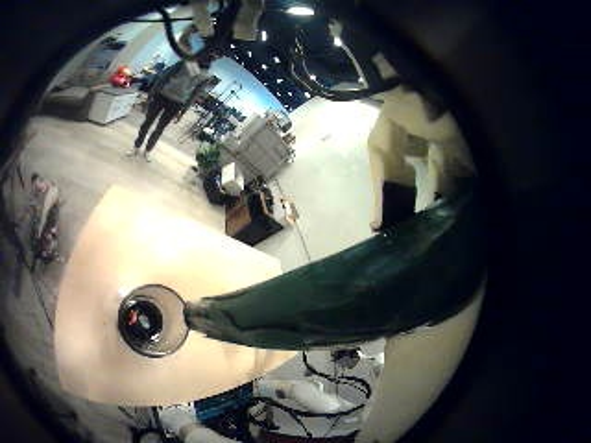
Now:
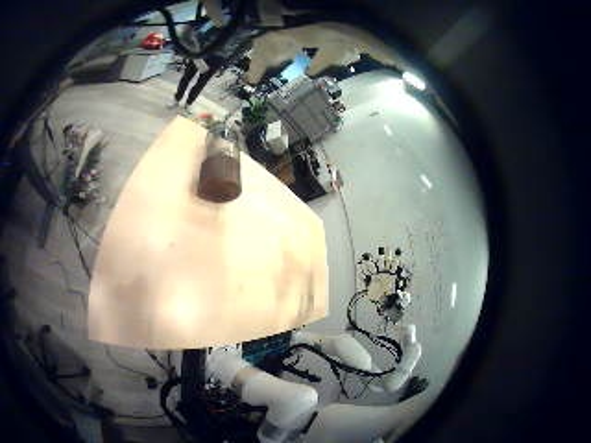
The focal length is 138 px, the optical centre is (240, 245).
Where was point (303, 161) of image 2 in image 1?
[257, 200]
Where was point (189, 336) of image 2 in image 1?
[136, 397]
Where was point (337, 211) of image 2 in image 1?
[294, 243]
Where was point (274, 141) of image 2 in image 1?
[229, 183]
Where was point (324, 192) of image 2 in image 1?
[280, 227]
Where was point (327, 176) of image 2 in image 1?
[282, 211]
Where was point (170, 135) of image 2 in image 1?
[102, 211]
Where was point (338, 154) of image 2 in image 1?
[293, 186]
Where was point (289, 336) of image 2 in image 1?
[250, 388]
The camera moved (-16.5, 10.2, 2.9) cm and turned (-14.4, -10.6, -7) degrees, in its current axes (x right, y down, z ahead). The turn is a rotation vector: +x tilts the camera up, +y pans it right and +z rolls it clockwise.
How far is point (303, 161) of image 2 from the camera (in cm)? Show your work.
Match in image 1: (257, 200)
Lens distortion: too large to triangulate
Depth by eye ≈ 152.6 cm
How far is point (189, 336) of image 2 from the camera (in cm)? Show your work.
Match in image 1: (136, 397)
Lens distortion: too large to triangulate
Depth by eye ≈ 29.4 cm
